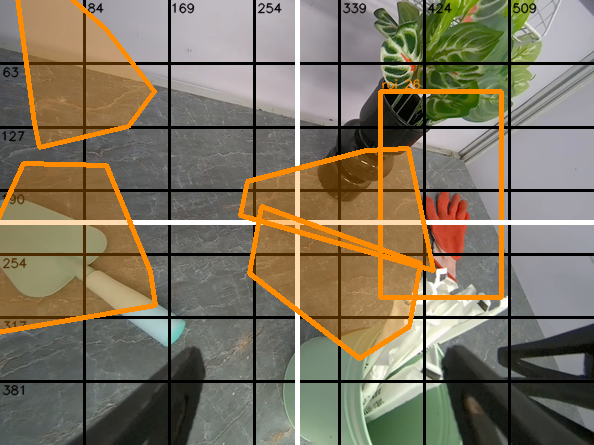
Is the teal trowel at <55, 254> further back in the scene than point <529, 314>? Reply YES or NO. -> NO
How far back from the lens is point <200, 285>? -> 311 mm
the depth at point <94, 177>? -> 315 mm
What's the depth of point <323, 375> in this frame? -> 225 mm
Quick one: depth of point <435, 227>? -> 512 mm
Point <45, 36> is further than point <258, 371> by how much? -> 61 mm
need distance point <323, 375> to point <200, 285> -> 173 mm
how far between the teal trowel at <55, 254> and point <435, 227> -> 586 mm
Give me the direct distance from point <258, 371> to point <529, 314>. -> 650 mm
